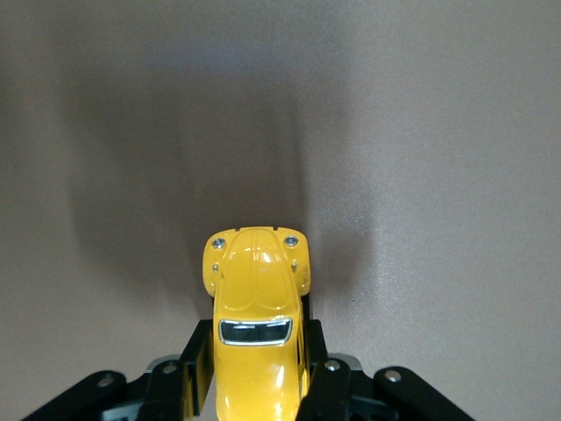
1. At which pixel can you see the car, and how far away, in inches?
(256, 332), 4.9 inches
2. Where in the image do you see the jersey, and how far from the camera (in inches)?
Not found
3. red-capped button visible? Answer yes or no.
No
